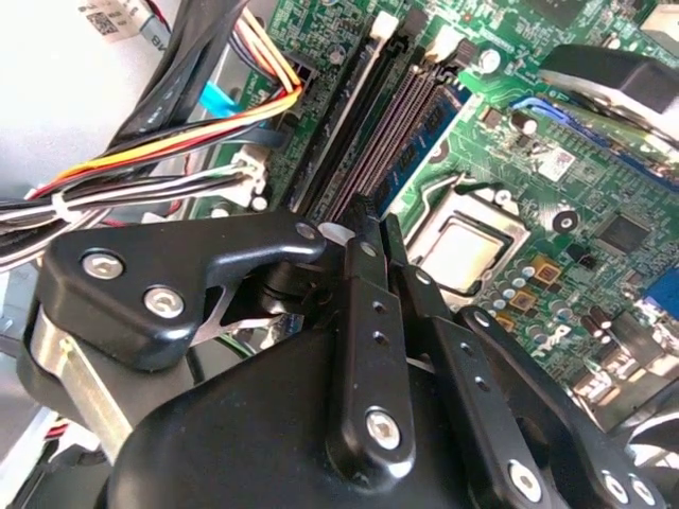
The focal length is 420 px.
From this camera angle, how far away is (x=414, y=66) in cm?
15.3

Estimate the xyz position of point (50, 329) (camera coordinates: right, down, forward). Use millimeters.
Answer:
(-50, 14, 72)

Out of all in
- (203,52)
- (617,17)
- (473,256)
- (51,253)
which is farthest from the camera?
(473,256)

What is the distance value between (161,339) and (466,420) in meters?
0.055

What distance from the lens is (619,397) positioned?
0.791ft

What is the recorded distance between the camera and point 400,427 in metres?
0.068

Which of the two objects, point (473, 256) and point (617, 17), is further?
point (473, 256)

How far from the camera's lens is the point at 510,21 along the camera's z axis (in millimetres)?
153

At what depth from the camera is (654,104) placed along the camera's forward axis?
3.99 inches

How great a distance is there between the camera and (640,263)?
21.0 centimetres

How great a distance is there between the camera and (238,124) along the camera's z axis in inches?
4.99

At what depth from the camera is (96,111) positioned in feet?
0.590

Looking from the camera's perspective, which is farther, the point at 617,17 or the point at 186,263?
the point at 617,17

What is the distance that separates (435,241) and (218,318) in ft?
0.387

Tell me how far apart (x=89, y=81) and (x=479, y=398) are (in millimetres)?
189

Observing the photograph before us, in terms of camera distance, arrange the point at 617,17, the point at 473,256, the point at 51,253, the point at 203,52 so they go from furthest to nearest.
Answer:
the point at 473,256 → the point at 617,17 → the point at 203,52 → the point at 51,253

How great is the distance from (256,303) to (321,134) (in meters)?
0.076

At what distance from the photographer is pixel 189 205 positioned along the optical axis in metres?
0.198

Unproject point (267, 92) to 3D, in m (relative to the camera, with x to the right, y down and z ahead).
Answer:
(-0.027, -0.062, 0.164)

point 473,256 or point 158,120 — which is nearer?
point 158,120

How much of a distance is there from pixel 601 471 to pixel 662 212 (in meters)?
0.166

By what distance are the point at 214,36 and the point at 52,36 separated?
10.7 cm

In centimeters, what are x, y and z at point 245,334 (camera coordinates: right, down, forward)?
(-4.5, 4.1, 20.6)
